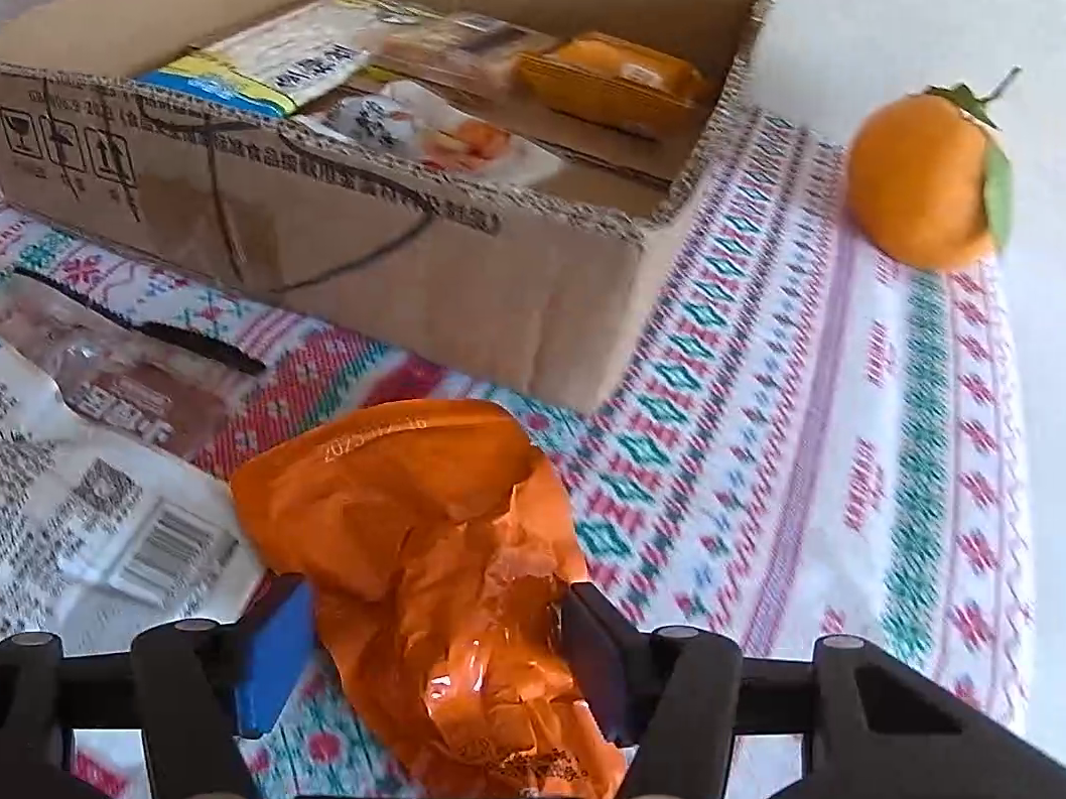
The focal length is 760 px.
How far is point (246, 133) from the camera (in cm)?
17.7
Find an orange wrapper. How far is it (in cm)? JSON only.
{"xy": [427, 528], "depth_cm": 14.6}
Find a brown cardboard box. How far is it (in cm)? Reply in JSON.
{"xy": [517, 286], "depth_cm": 17.7}
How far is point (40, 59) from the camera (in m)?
0.243
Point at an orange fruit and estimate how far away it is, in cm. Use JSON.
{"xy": [926, 168], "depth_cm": 26.1}
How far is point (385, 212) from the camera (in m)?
0.178
